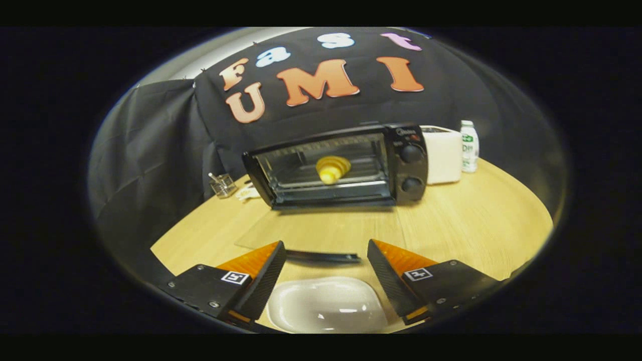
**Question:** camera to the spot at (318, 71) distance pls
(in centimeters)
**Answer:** ~60.0 cm

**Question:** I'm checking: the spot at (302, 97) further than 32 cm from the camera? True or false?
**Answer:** True

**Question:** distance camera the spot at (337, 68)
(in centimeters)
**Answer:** ~57.6 cm

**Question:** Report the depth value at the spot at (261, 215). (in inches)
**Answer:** ~15.8 in

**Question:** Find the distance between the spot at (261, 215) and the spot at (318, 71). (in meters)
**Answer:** ~0.764 m

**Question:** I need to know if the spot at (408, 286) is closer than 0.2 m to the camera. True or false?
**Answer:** True

